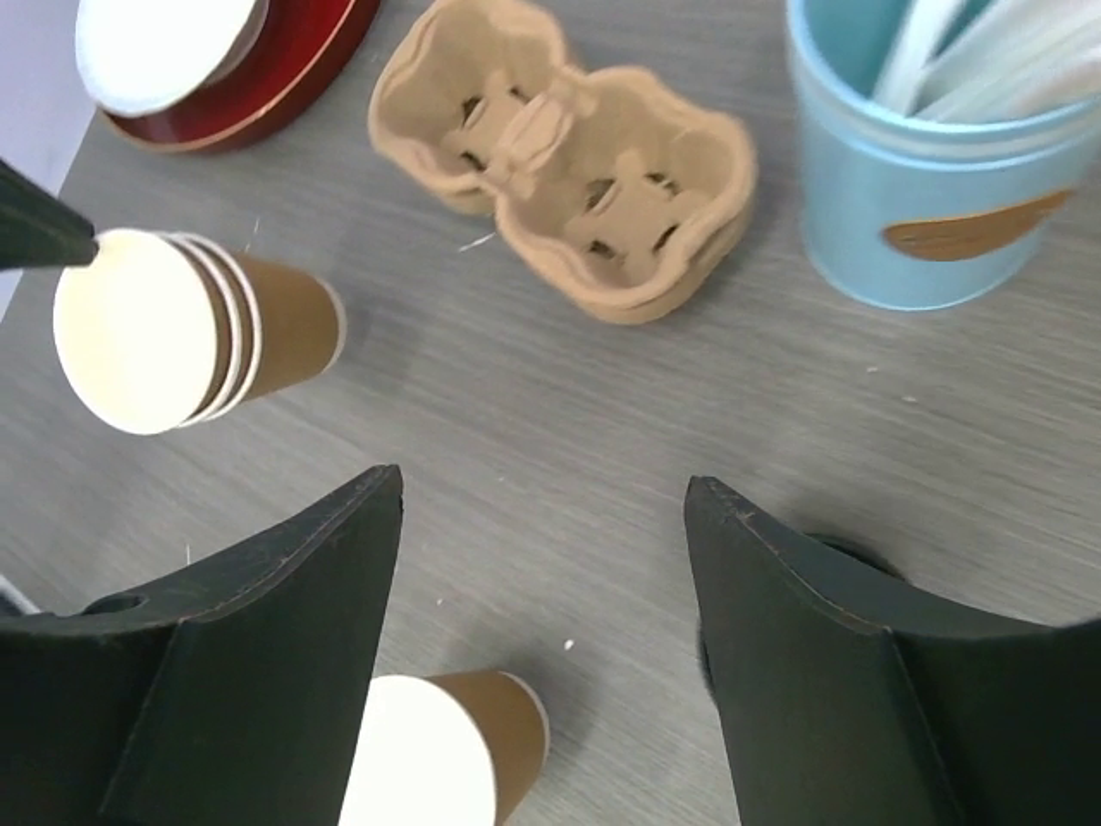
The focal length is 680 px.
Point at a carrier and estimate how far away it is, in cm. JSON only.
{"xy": [577, 197], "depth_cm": 34.6}
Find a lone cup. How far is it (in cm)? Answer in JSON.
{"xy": [441, 749], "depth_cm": 26.9}
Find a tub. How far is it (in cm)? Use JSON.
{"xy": [914, 207], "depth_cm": 22.2}
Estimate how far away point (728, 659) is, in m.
0.11
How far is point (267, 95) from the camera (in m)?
0.50
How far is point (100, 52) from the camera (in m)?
0.53
